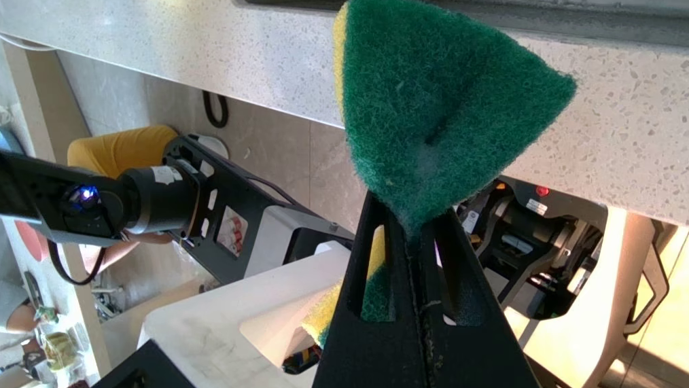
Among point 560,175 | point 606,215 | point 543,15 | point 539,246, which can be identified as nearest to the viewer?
point 560,175

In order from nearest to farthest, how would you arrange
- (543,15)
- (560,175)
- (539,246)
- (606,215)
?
1. (560,175)
2. (543,15)
3. (606,215)
4. (539,246)

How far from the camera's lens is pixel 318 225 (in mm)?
521

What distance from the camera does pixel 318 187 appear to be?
1768 millimetres

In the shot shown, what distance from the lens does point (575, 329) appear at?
3.185ft

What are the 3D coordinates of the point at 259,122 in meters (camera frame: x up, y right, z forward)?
(0.306, -0.364, 1.915)

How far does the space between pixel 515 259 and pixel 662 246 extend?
0.398 metres

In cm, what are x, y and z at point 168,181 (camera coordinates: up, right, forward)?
(1.6, -22.9, 57.9)

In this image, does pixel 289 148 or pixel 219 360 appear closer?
pixel 219 360

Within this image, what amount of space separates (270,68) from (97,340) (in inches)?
52.44

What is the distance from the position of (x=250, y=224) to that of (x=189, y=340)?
0.280 metres

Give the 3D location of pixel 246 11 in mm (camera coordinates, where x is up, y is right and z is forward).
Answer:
(187, -100, 459)

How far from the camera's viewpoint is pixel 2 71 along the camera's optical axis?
1.073m

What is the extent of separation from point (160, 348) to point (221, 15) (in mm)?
360

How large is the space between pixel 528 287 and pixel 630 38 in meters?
0.945

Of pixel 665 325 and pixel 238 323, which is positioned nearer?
pixel 238 323

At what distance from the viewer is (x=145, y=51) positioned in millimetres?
618

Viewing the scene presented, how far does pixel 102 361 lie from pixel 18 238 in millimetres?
543

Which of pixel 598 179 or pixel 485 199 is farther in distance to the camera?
pixel 485 199

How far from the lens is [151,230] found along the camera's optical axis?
1.890 feet

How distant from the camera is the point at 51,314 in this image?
1.533 meters

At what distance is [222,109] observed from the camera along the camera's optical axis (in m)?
2.058

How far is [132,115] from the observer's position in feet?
8.909
